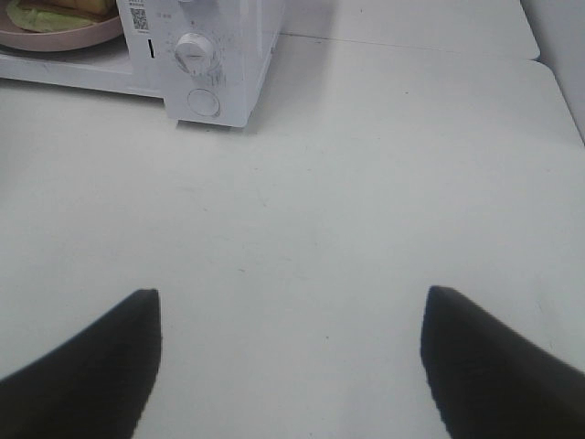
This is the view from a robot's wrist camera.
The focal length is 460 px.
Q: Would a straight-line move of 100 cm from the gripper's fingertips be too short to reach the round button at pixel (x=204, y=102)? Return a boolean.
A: false
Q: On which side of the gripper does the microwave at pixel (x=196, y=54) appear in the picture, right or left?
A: left
